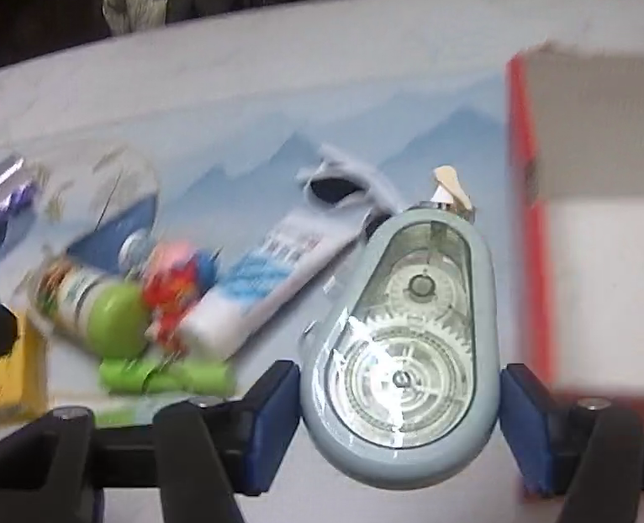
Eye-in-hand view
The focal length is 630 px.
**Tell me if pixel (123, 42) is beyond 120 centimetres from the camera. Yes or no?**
no

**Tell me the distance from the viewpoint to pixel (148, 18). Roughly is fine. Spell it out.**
one hundred thirty-one centimetres

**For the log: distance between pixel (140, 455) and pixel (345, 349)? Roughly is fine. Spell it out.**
six centimetres

